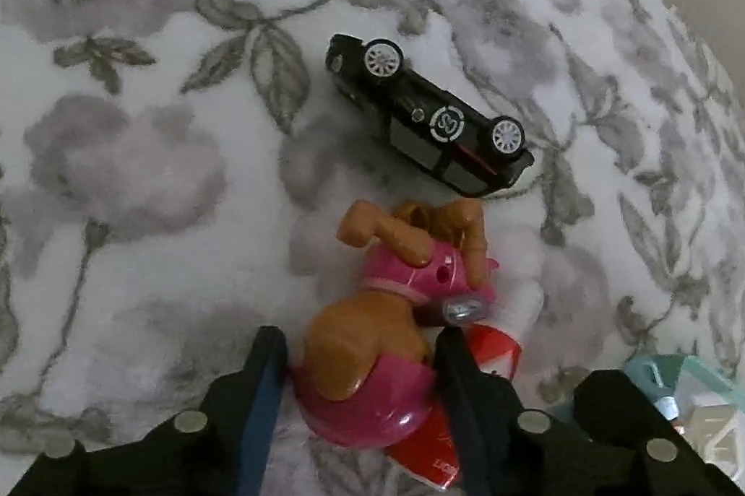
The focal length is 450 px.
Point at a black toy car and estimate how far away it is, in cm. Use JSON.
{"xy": [468, 151], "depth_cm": 13.0}
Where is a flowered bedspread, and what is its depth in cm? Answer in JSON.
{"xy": [75, 151], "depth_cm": 11.6}
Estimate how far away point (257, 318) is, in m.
0.126
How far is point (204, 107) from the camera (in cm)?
13.2
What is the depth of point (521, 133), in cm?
12.9
